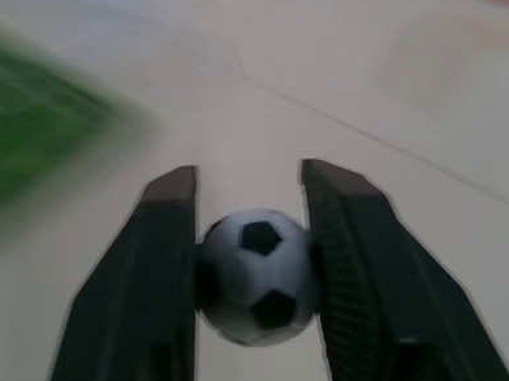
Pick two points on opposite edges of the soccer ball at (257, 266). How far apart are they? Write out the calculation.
Real size ≈ 2.1 cm
Opposite edges: (257, 208), (257, 346)
Size in pixels = 346 - 208 = 138 px
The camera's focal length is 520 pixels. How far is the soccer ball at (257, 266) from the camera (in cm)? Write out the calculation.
Depth = focal length * real size / size in pixels = 520 * 2.1 / 138 = 7.9 cm
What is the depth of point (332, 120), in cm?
22.4
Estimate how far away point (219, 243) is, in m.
0.08
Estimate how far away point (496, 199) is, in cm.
19.2
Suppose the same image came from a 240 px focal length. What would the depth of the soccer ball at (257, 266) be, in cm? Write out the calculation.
Depth = focal length * real size / size in pixels = 240 * 2.1 / 138 = 3.7 cm
